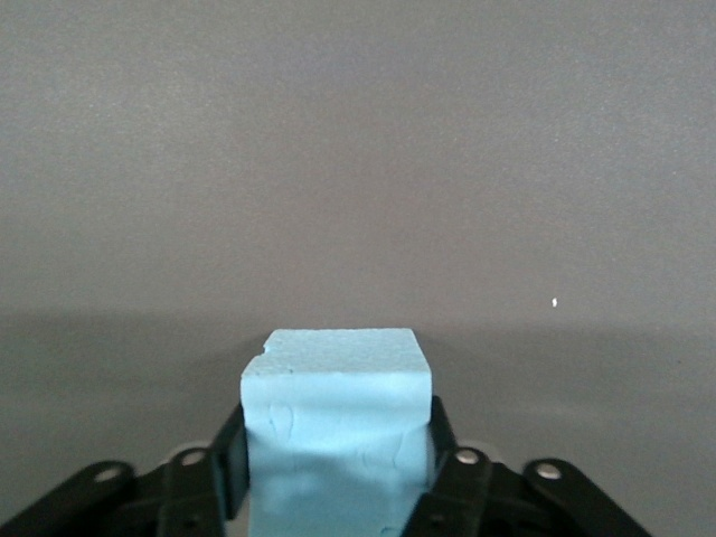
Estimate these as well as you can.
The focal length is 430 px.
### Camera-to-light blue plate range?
This photo doesn't show any light blue plate.

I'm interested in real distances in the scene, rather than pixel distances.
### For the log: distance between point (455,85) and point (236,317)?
My estimate is 0.134 m.

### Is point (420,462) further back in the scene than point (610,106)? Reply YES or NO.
NO.

